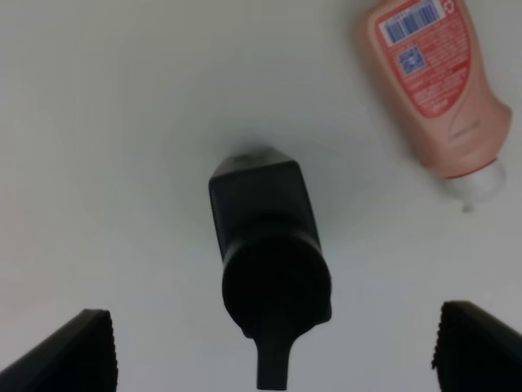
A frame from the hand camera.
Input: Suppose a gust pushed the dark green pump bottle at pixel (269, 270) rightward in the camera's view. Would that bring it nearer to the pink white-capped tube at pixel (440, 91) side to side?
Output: Yes
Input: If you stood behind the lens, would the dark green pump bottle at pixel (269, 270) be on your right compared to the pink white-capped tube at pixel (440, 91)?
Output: No
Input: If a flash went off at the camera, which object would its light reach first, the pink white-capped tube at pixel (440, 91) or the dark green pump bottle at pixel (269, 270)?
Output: The dark green pump bottle
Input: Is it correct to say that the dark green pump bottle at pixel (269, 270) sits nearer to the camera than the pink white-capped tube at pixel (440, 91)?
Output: Yes
